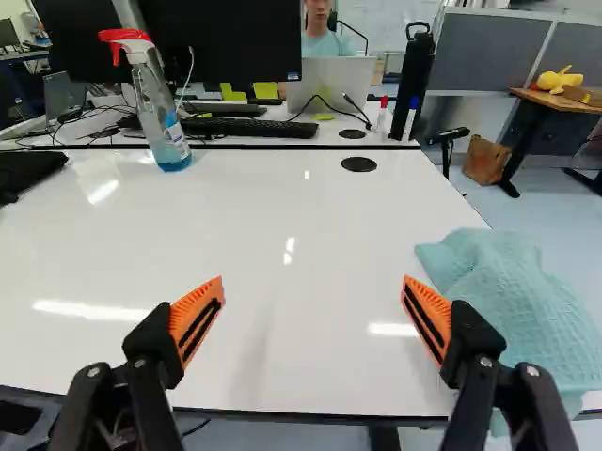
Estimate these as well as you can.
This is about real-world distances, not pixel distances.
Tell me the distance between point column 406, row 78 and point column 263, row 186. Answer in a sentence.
The estimated distance from point column 263, row 186 to point column 406, row 78 is 17.8 in.
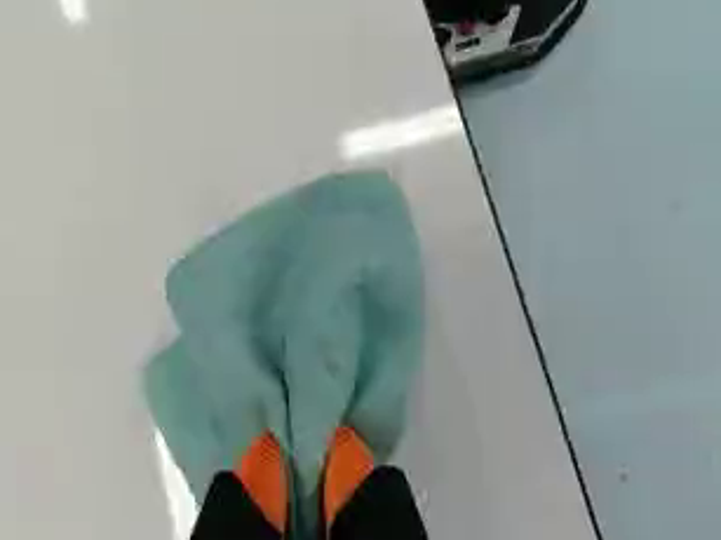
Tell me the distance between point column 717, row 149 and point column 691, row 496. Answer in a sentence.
The estimated distance from point column 691, row 496 to point column 717, row 149 is 26.1 in.
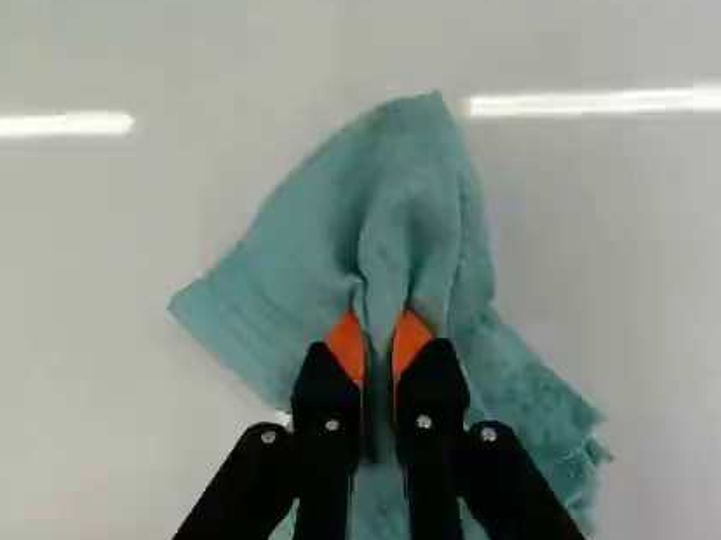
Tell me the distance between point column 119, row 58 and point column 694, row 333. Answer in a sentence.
The estimated distance from point column 694, row 333 to point column 119, row 58 is 13.2 in.
